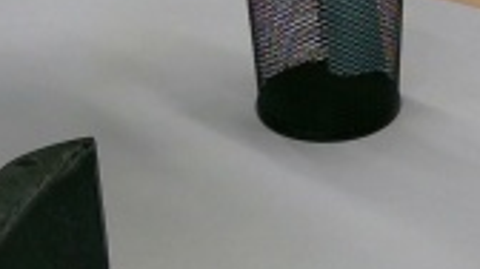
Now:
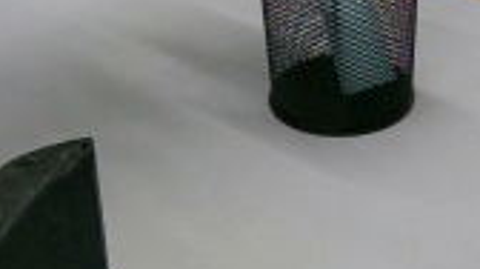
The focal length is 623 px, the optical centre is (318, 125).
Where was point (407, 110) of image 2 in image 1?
[393, 116]
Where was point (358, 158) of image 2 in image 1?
[346, 165]
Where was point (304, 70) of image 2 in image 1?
[290, 75]
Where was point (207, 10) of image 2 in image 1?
[194, 17]
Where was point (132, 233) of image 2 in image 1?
[119, 241]
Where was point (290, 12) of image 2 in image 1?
[275, 19]
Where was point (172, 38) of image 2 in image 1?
[160, 46]
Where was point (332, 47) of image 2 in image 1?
[319, 53]
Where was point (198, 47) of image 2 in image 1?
[186, 54]
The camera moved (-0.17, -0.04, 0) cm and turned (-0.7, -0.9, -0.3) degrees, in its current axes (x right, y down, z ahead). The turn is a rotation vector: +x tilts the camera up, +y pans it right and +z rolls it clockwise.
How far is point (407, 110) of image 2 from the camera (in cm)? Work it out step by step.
Match in image 1: (393, 116)
Lens distortion: small
With the camera's turn undone = (393, 116) rotated by (0.7, 0.9, 0.3) degrees = (403, 109)
Shift in x = 403 - 407 = -4 px, too small to triangulate
Estimated depth ~ 34.2 cm
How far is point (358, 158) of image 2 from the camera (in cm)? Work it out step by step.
Match in image 1: (346, 165)
Lens distortion: small
With the camera's turn undone = (346, 165) rotated by (0.7, 0.9, 0.3) degrees = (356, 158)
Shift in x = 356 - 358 = -2 px, too small to triangulate
Estimated depth ~ 30.9 cm
